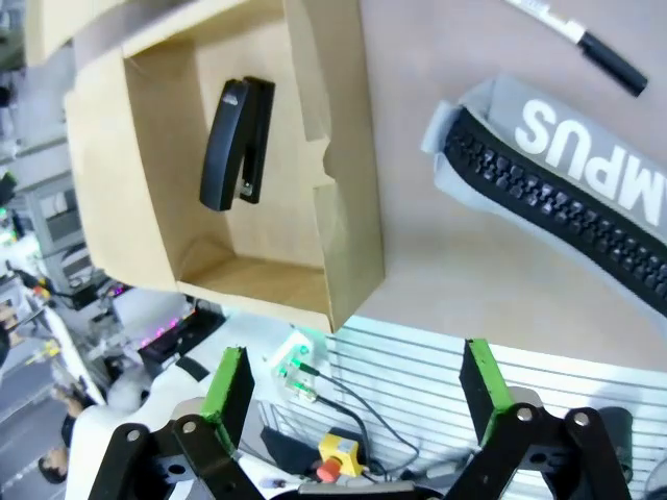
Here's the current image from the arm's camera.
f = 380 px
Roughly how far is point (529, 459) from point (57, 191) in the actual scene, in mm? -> 2166
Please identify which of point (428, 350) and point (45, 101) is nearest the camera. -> point (428, 350)
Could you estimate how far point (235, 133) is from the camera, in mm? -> 294
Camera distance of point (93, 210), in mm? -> 395
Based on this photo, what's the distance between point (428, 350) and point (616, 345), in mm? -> 298
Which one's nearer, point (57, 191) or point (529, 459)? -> point (529, 459)
